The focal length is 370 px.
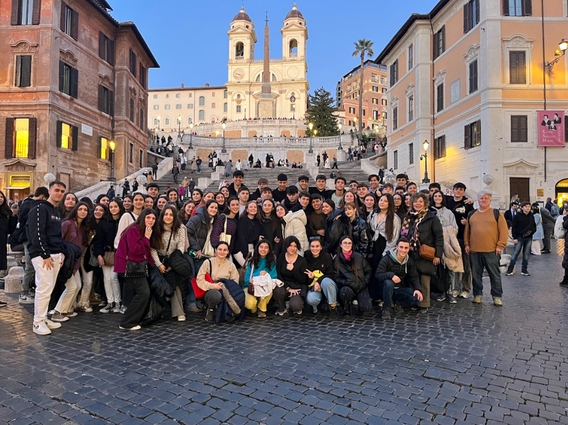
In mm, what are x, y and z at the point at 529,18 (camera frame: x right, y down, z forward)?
(14400, -11383, 21906)

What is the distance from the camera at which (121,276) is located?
613cm

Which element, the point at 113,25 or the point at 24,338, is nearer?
the point at 24,338

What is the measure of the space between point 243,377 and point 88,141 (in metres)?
26.6

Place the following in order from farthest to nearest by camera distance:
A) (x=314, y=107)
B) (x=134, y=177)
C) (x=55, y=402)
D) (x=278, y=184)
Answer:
(x=314, y=107) → (x=134, y=177) → (x=278, y=184) → (x=55, y=402)

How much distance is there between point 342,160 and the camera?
1742 inches

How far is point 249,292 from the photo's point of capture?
20.7ft

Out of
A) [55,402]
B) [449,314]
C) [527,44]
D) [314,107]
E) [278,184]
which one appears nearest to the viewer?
[55,402]

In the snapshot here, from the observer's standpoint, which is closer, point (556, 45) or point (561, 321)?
point (561, 321)

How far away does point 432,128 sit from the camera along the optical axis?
28.6 metres

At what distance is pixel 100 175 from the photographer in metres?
27.6

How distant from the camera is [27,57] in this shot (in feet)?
74.0

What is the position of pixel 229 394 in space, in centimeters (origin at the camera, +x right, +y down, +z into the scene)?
(-53, 176, 362)

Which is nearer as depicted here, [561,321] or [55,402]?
[55,402]

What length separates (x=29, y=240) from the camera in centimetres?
550

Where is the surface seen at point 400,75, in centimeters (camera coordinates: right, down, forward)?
(1034, -1214, 3300)

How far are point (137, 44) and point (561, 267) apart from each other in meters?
34.0

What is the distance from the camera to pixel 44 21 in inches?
887

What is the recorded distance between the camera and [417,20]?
2856 centimetres

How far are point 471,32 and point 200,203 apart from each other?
23660 mm

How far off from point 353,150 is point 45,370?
42.2 meters

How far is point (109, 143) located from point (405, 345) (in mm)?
29407

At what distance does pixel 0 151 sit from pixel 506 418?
2692 centimetres
